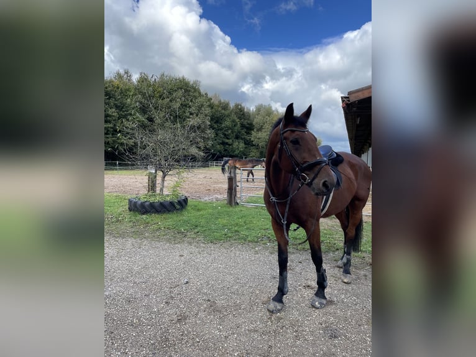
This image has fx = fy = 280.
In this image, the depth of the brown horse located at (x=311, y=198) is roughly 9.2 ft.
